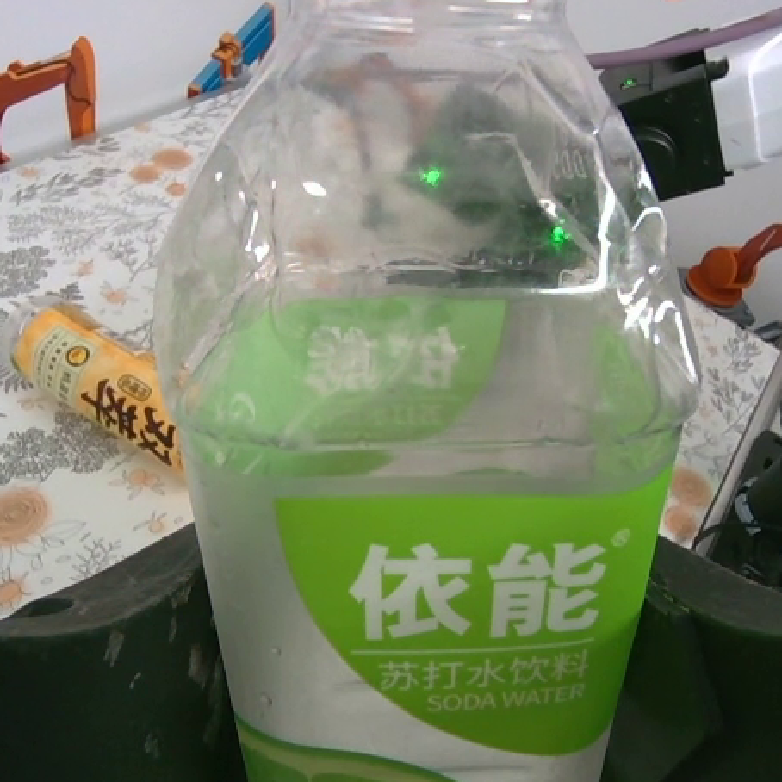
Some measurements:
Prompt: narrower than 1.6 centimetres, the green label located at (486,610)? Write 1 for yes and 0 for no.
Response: 0

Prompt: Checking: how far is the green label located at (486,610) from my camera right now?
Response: About 7.2 centimetres.

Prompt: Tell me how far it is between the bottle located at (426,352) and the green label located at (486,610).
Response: About 2.9 centimetres.

